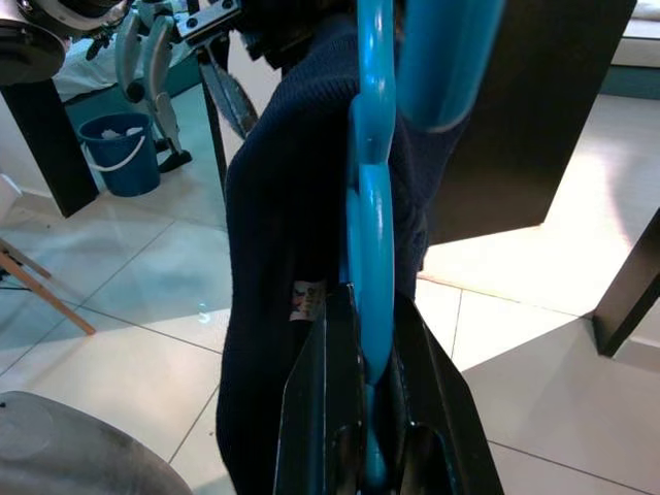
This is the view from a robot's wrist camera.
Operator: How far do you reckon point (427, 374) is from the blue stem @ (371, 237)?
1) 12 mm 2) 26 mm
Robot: 2
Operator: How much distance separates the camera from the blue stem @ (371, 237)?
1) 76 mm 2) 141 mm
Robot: 1
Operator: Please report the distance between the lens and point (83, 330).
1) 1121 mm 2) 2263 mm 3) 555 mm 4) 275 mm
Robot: 1
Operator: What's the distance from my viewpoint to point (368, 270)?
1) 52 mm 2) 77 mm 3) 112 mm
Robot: 2
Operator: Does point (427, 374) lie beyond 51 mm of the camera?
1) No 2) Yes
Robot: 2
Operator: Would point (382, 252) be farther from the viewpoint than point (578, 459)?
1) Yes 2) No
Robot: 2
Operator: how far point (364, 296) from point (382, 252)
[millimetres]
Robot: 9 mm
